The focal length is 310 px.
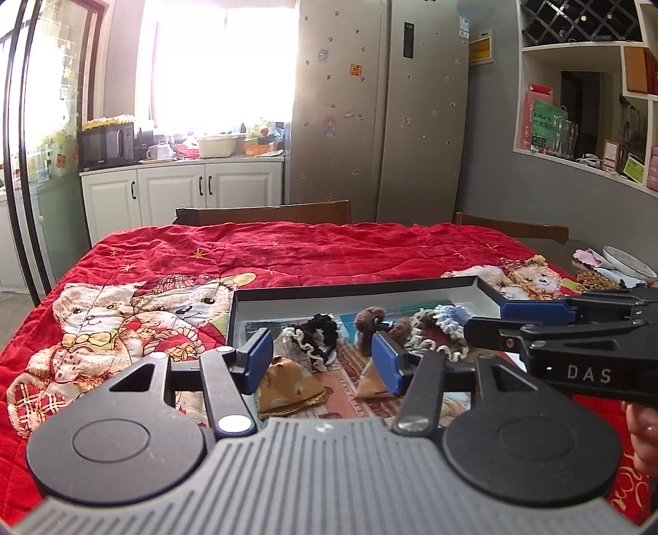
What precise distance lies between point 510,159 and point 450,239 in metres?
0.935

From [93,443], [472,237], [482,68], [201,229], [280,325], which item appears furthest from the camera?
[482,68]

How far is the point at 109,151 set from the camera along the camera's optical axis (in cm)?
145.4

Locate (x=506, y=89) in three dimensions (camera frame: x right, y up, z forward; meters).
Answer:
(0.884, 0.842, 1.130)

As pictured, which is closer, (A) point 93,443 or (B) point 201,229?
(A) point 93,443

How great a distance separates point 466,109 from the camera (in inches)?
53.93

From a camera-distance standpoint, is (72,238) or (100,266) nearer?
(100,266)

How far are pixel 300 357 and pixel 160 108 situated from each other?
229.8 cm

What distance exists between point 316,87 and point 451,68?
729 mm

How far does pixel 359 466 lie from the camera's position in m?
0.047

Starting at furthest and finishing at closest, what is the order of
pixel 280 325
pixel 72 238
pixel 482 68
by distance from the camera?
pixel 72 238 → pixel 482 68 → pixel 280 325

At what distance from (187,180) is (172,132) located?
0.484 meters

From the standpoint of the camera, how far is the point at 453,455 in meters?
0.047

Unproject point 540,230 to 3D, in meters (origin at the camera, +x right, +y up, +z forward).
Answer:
(0.703, 0.101, 0.823)

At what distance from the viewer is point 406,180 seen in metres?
1.474

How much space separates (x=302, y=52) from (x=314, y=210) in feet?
2.884

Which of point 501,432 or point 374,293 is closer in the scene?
point 501,432

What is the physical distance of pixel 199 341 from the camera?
29.3 centimetres

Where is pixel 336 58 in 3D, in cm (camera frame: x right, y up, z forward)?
(4.6, 92.6, 117.6)

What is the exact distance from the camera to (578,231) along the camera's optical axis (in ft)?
2.806

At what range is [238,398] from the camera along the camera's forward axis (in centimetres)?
7.1

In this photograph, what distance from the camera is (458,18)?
3.733 feet

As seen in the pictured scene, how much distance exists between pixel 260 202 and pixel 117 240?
1293mm
